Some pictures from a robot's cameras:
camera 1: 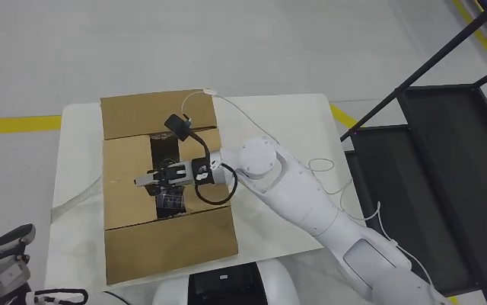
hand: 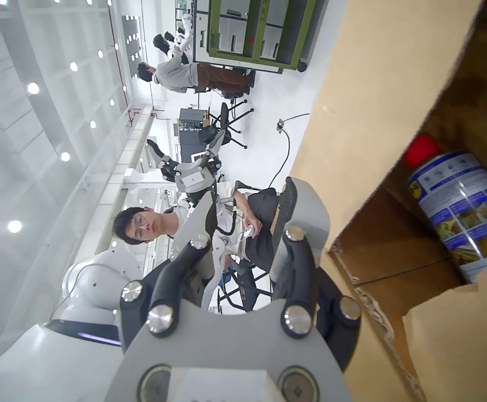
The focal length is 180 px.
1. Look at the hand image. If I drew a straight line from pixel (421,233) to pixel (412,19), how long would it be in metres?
0.24 meters
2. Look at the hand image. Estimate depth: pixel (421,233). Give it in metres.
0.22 meters
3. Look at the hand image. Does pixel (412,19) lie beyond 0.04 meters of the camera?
yes
